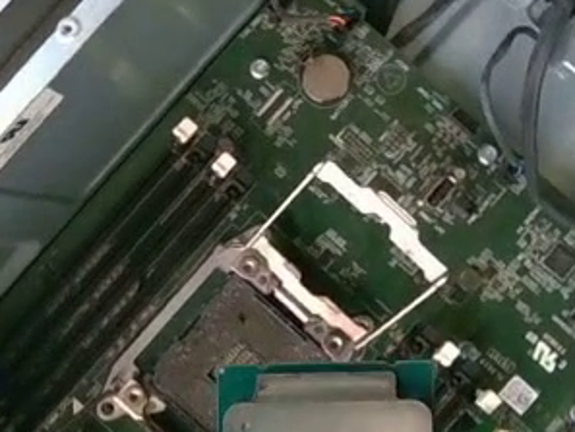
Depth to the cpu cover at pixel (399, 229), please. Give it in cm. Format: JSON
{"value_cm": 31.7}
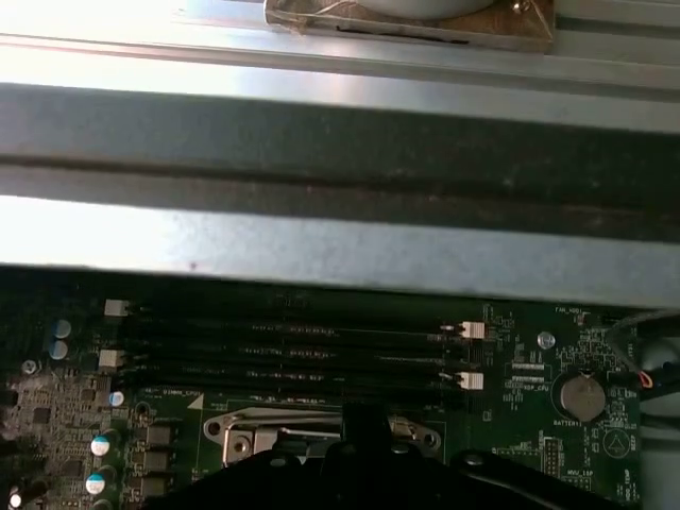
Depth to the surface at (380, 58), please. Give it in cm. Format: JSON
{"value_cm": 23.2}
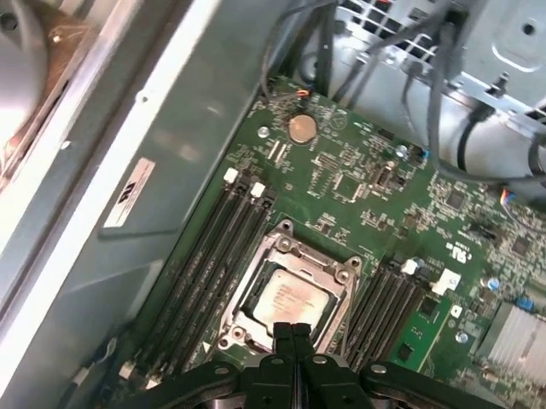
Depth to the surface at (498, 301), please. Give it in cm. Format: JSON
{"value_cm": 24.2}
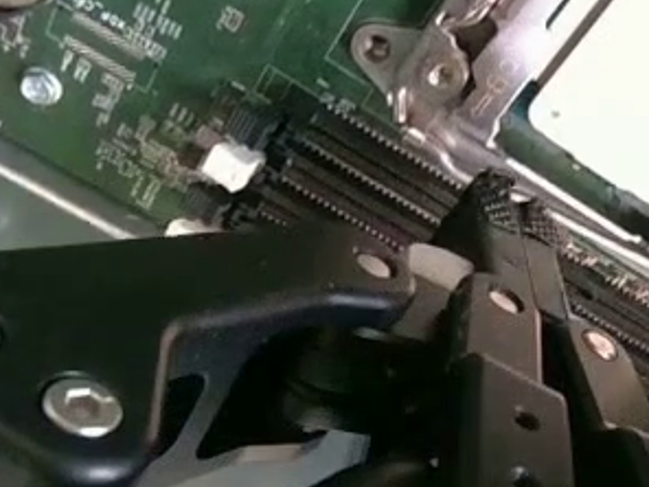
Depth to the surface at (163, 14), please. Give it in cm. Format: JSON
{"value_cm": 17.1}
